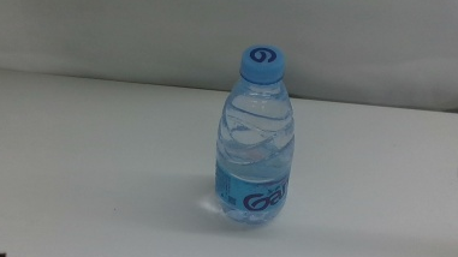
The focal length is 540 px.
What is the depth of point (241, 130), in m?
0.427
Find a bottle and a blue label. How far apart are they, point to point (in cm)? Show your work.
Bottle: at (255, 143), depth ≈ 42.9 cm
Blue label: at (255, 197), depth ≈ 45.9 cm
Gap across the image ≈ 4.6 cm
Depth gap = 45.9 − 42.9 = 3.0 cm
Straight-line distance = √(gap across the image² + depth gap²) = √(4.6² + 3.0²) = 5.5 cm
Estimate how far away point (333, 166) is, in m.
0.542
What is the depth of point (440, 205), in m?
0.509
